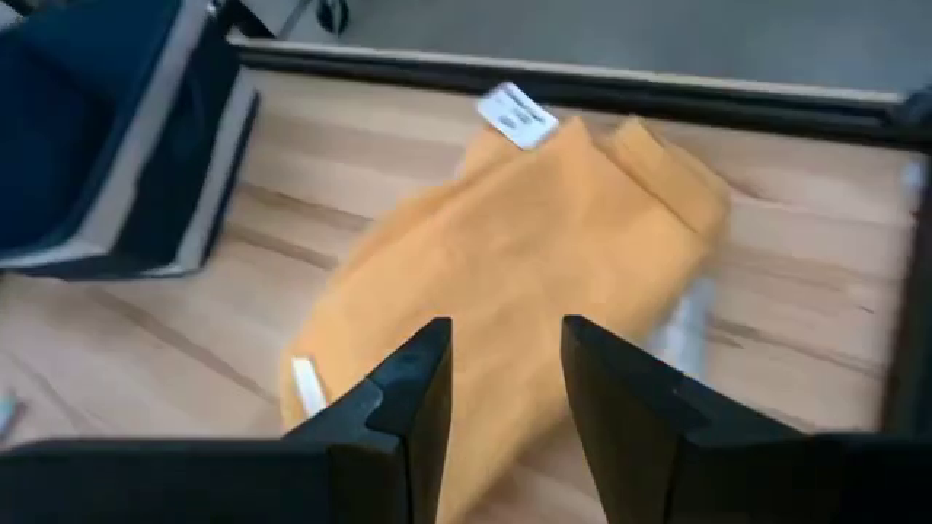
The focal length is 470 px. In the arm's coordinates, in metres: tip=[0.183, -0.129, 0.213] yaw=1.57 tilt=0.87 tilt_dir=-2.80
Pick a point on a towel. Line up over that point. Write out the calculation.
Towel: at (501, 249)
Where the gripper would land: (608, 434)
Gap right in the picture ≈ -0.045 m
Gap up in the picture ≈ 0.103 m
Picture right, in the arm's axes = (cos(yaw), sin(yaw)) = (cos(1.57), sin(1.57)) = (0.001, 1.000)
Picture up, in the arm's axes = (-sin(yaw), cos(yaw)) = (-1.000, 0.001)
Move = gap right × picture right + gap up × picture up = -0.045 × (0.001, 1.000) + 0.103 × (-1.000, 0.001) = (-0.103, -0.045) m
Goal = tip + move = (0.183, -0.129) + (-0.103, -0.045) = (0.080, -0.174) m
Distance to move = √((-0.103)² + (-0.045)²) = 0.112 m
Lined up already (within 0.02 m)? 0.112 ≥ 0.02, so no
